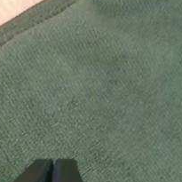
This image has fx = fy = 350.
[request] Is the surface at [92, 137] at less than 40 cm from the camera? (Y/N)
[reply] Y
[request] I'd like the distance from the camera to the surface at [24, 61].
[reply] 19.2 cm
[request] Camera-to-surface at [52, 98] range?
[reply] 19.3 cm
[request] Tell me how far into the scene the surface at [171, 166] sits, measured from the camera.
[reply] 20.4 cm
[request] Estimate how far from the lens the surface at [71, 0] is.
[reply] 21.3 cm
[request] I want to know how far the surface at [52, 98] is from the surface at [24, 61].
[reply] 2.6 cm
